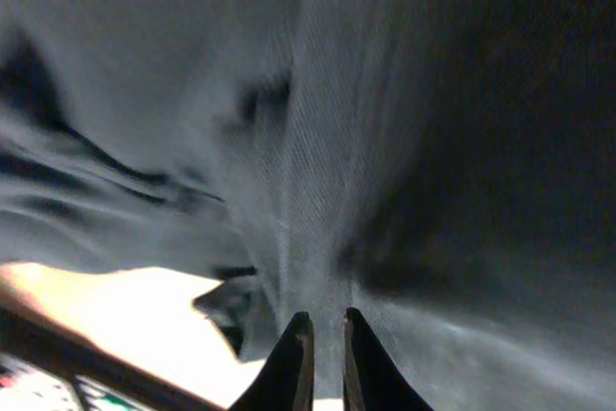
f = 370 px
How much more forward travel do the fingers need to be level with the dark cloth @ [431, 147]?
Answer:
0.019 meters.
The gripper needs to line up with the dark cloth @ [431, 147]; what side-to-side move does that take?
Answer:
Right by 0.027 meters.
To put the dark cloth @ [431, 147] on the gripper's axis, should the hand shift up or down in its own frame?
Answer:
Up.
